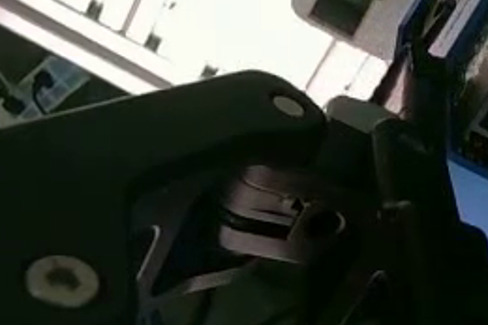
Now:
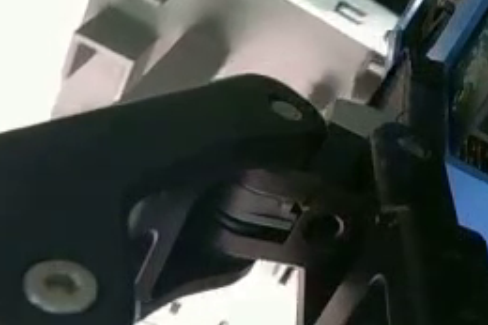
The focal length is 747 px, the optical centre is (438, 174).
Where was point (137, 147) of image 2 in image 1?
on the gripper
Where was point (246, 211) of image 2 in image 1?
moved
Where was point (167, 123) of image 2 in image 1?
on the gripper
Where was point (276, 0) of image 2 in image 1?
out of view
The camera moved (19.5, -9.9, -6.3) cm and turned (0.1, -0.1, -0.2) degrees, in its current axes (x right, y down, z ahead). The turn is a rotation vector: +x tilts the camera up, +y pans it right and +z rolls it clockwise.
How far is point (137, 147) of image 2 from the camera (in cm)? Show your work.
In image 1: it moves with the camera, so can't triangulate
Depth ≈ 9.1 cm
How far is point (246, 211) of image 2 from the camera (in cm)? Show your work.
In image 1: it moved, so can't triangulate
Depth ≈ 10.9 cm
